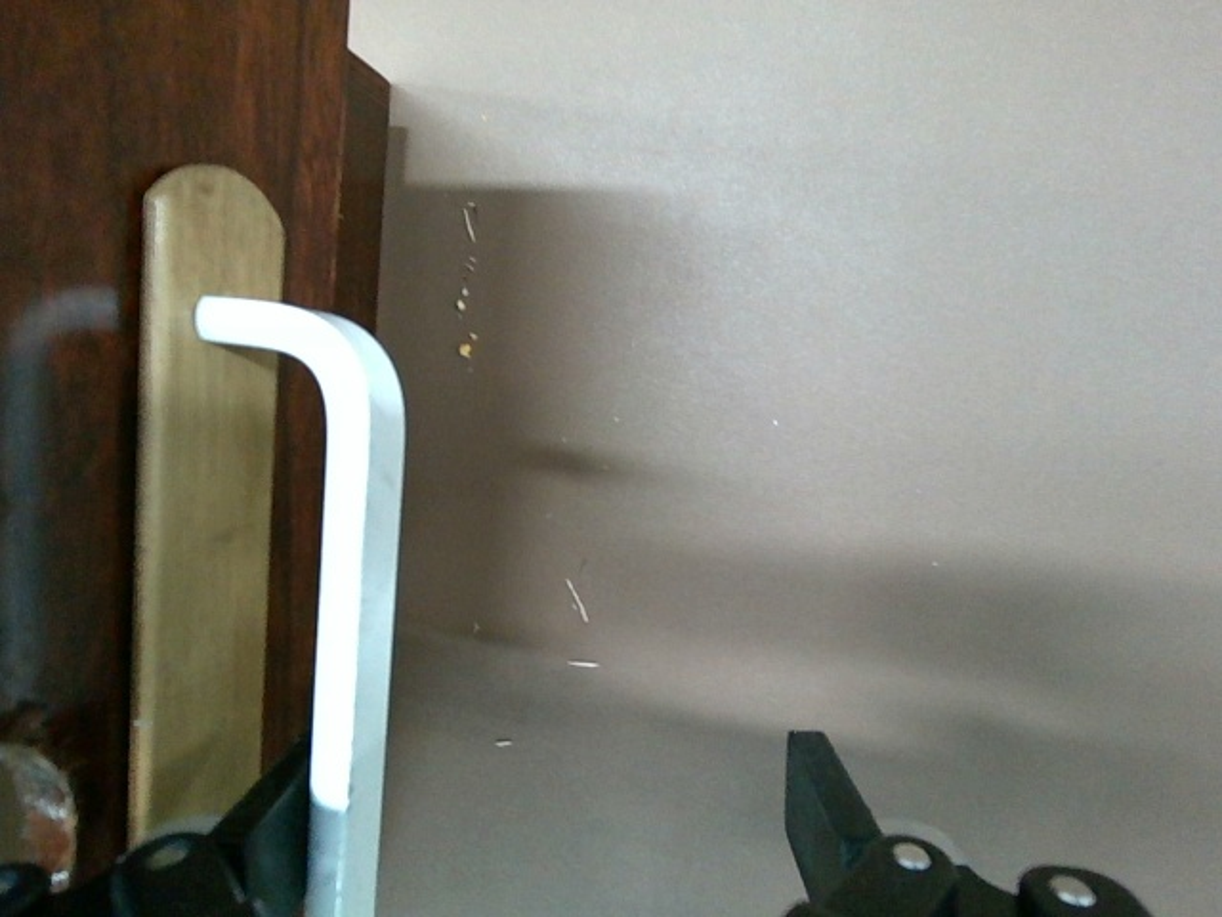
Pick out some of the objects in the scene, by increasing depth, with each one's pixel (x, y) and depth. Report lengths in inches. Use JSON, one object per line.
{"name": "white metal handle", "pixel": [363, 404], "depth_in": 4.5}
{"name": "dark wooden door", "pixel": [100, 100], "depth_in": 4.6}

